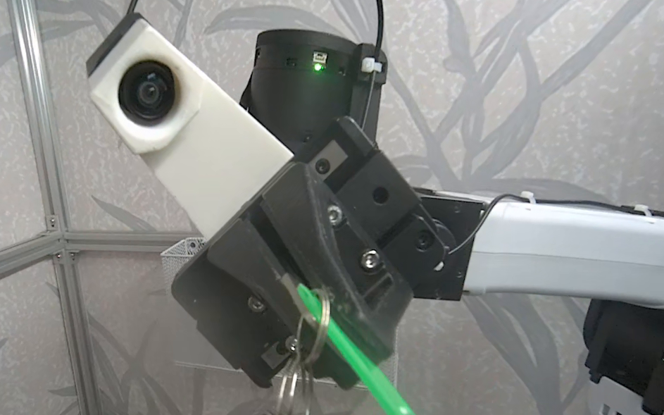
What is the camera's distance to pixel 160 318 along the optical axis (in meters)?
0.838

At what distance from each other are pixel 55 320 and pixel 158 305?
215 mm

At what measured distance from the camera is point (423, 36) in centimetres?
70.2

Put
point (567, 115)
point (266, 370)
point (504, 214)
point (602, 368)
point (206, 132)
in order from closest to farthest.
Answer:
1. point (206, 132)
2. point (266, 370)
3. point (504, 214)
4. point (602, 368)
5. point (567, 115)

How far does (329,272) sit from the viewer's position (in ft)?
0.446

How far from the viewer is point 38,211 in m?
0.786

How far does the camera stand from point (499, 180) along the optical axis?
2.355ft

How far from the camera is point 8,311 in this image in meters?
0.708

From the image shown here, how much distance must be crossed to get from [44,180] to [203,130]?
789 millimetres

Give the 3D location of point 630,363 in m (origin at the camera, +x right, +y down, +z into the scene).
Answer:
(0.218, 0.114, 0.412)

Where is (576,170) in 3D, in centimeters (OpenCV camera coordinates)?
(29.5, -3.8, 70.2)

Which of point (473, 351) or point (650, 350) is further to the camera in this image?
point (473, 351)

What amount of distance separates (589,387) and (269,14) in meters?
0.579

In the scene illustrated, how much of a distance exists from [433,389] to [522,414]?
12.4cm

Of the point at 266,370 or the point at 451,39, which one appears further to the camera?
the point at 451,39

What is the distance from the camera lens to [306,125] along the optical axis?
0.255 m

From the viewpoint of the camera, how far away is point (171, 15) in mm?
744

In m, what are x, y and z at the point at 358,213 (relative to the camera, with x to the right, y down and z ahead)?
(0.009, 0.003, 0.201)

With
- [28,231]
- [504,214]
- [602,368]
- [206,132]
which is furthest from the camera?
[28,231]

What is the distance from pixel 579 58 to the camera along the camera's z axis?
683 mm

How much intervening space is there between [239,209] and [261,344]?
5.5 centimetres

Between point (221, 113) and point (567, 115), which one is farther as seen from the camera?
point (567, 115)

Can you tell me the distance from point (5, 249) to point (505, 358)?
798 millimetres
